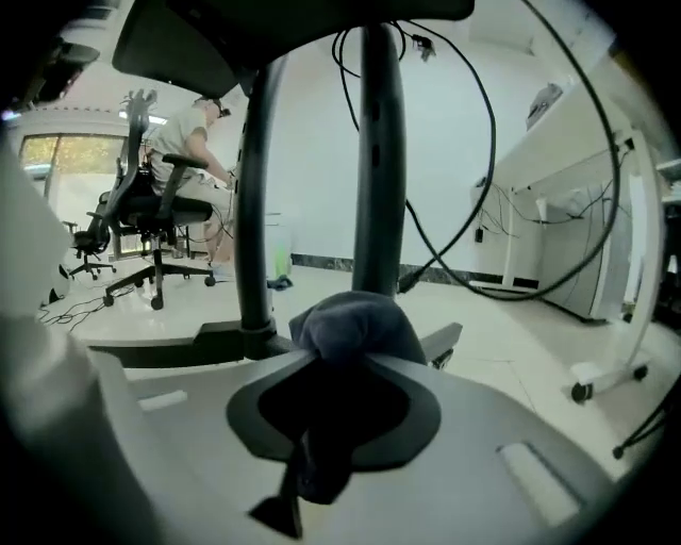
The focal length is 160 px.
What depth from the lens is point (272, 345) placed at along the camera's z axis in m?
0.215

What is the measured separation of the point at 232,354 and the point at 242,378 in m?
0.206

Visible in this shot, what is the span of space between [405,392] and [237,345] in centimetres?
24.7

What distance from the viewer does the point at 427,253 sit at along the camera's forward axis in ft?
3.437

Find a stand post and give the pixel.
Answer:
(378, 160)

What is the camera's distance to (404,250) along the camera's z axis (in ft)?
3.601

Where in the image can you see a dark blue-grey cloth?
(355, 326)

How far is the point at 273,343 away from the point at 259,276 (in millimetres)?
102

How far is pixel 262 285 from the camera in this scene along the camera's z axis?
225mm

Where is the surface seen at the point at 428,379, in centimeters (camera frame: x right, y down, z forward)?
(4.0, 5.0, 6.0)

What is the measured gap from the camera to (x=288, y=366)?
0.073 metres

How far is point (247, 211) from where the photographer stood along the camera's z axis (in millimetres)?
191

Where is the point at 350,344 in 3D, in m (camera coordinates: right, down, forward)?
(0.006, 0.045, 0.093)

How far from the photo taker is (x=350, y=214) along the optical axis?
46.85 inches

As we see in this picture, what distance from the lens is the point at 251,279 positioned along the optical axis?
0.212 metres
